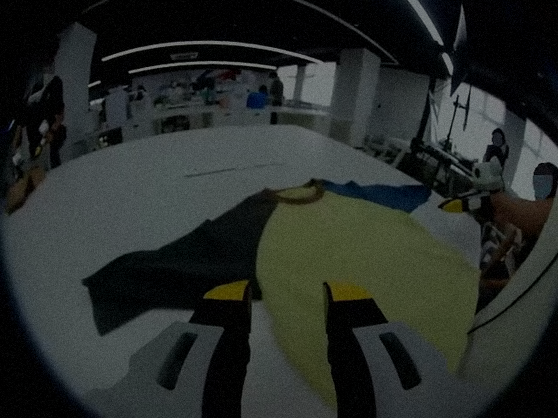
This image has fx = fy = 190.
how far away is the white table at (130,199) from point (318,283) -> My estimate is 38.4 centimeters.
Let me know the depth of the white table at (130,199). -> That's 28.0 centimeters.
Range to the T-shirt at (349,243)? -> 26.2 centimeters, roughly.
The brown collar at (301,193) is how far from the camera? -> 36.5 centimeters from the camera.
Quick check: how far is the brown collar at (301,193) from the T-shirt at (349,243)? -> 14.5 centimeters
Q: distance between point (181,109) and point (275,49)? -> Looks like 351.3 centimeters.
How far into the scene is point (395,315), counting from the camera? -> Around 16.1 centimeters.
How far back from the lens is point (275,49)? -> I'd say 373.6 centimeters.
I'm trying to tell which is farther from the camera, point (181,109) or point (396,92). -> I'd go with point (396,92).
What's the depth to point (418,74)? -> I'd say 267.7 centimeters.
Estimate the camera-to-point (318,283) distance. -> Roughly 19.9 centimeters from the viewpoint.
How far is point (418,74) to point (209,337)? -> Straight line: 514.0 centimeters.
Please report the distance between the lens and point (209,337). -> Its depth is about 5.4 centimeters.
